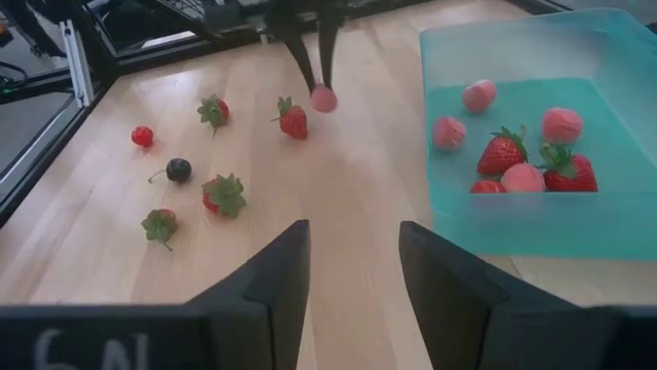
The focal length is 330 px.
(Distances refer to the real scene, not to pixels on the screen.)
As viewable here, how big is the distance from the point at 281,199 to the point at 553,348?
27.6 centimetres

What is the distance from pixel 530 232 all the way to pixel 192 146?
36.2cm

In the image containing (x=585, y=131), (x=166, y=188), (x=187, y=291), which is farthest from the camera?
(x=166, y=188)

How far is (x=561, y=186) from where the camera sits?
0.246 m

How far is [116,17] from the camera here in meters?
0.627

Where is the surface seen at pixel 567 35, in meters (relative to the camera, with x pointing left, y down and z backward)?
(-0.251, -0.154, -0.345)

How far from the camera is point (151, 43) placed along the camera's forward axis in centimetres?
68.0

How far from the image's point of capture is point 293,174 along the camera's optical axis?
33.5 centimetres

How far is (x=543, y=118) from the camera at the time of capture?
0.306 metres

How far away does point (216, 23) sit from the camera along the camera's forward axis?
0.965 feet

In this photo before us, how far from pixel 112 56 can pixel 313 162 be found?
0.527 metres

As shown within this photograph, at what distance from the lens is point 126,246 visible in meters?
0.304

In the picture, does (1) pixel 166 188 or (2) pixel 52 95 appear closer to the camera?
(1) pixel 166 188

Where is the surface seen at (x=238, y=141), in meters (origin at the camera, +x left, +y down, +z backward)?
(0.105, -0.049, -0.397)

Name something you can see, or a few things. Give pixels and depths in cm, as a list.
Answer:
- teal tupperware [575, 236]: 20.5 cm

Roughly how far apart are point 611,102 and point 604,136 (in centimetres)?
6.0

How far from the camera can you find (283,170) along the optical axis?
342 millimetres

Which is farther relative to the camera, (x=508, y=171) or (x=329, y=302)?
(x=508, y=171)
